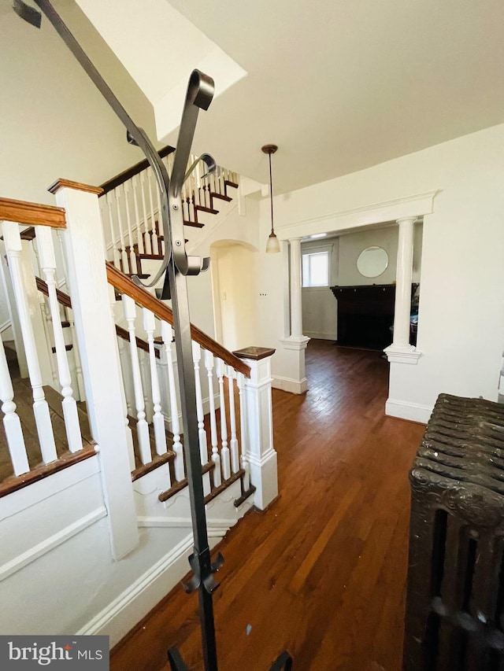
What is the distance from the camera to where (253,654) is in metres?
1.08

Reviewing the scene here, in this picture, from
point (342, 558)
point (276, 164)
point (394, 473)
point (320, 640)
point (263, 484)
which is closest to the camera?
point (320, 640)

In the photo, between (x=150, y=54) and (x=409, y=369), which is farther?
(x=409, y=369)

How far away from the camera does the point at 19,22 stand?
2.53 metres

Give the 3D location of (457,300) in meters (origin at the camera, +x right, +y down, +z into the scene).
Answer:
(1.85, -0.31, 2.43)

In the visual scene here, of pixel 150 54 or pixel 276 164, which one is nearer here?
pixel 150 54

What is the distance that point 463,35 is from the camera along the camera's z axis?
131 centimetres

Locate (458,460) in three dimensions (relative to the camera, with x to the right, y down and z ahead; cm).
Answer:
(64, 39, 83)

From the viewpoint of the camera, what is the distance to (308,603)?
48.7 inches

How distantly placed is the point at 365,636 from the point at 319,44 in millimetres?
2691

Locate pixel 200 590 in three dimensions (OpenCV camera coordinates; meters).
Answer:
(-0.13, 0.66, 0.70)

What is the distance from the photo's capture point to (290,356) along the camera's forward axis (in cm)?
368

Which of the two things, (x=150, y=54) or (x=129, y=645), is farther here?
(x=150, y=54)

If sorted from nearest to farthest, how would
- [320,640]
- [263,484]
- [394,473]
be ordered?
1. [320,640]
2. [263,484]
3. [394,473]

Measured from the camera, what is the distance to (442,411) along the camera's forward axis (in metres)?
1.15

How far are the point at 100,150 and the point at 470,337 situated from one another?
4271 mm

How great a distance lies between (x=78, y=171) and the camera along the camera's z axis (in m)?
2.93

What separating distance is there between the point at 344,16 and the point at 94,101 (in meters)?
3.04

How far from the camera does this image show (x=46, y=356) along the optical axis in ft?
6.02

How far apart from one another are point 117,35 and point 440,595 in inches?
116

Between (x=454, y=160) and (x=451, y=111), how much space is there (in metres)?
0.52

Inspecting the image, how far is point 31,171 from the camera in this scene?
2641 mm

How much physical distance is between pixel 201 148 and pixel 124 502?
2542mm
